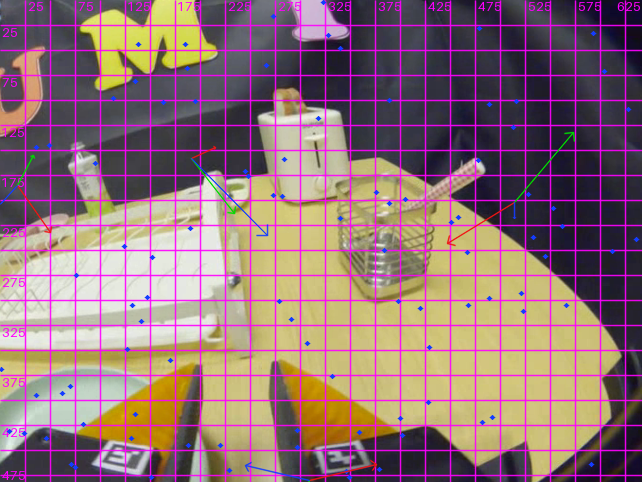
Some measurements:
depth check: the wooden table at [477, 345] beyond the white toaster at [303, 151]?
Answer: No
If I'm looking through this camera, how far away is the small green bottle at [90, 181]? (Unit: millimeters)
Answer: The range from the camera to the small green bottle at [90, 181] is 441mm.
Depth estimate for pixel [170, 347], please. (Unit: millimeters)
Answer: From the viewpoint of this photo, pixel [170, 347] is 225mm away.
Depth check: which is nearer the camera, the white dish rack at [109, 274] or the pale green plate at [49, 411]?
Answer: Between the white dish rack at [109, 274] and the pale green plate at [49, 411], the one more in the foreground is the pale green plate.
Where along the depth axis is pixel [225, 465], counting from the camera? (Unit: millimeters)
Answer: From the viewpoint of this photo, pixel [225, 465] is 126mm away.
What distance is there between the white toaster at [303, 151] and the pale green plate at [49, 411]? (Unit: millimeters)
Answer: In the real scene, the white toaster at [303, 151] and the pale green plate at [49, 411] are separated by 487mm, point to point.
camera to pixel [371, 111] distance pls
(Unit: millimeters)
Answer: The distance from the camera to pixel [371, 111] is 773mm.
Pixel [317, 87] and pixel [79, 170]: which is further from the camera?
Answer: Comparing pixel [317, 87] with pixel [79, 170], the object at greater depth is pixel [317, 87].
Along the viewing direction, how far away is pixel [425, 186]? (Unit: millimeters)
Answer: Measured from the camera, pixel [425, 186] is 527mm away.
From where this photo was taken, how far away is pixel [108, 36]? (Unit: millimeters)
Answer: Seen from the camera, pixel [108, 36] lies at a depth of 468mm.
